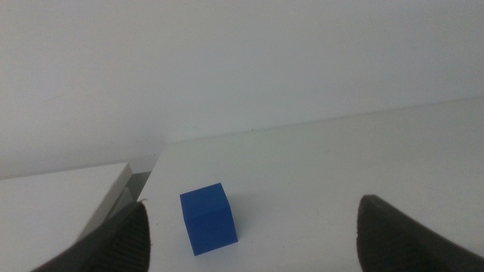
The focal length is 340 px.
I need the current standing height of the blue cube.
Its top is 5.4 cm up.
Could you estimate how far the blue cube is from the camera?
Its depth is about 35.7 cm.
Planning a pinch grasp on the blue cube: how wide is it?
I'd estimate 4.9 cm.
